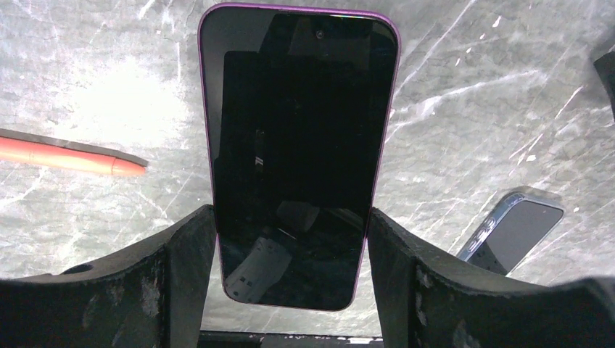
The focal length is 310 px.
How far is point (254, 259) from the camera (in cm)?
15.4
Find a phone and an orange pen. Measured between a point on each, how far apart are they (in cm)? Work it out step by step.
Phone: pixel (299, 63), depth ≈ 11.0 cm
Orange pen: pixel (22, 151), depth ≈ 16.7 cm
Offset in the image plane ≈ 15.3 cm
Depth offset = 16.7 − 11.0 = 5.7 cm
Straight-line distance = √(offset in the image plane² + depth offset²) = √(15.3² + 5.7²) = 16.3 cm
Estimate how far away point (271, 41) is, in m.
0.108
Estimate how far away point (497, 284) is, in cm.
6.2
